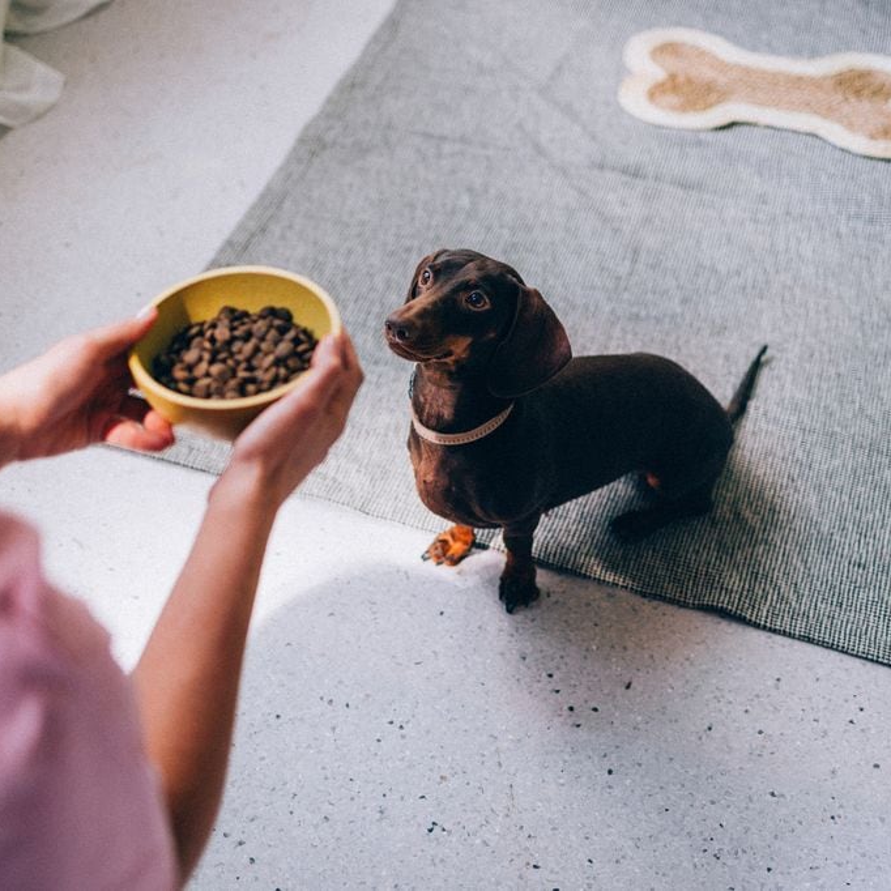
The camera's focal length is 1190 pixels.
the yellow bowl at (208, 307) depth: 3.0 feet
the dachshund dog at (541, 416) depth estimate: 3.3 feet
depth at the bone-shaped mat at (779, 93): 5.5 feet
the point at (115, 278) camera range: 4.8 feet
d(the dachshund dog at (541, 416), the bone-shaped mat at (779, 93)): 3.0 feet
nearest pick (the point at (178, 489), the point at (825, 182)): the point at (178, 489)
measured distance the point at (825, 182) to the yellow bowl at (208, 307): 3.1 feet
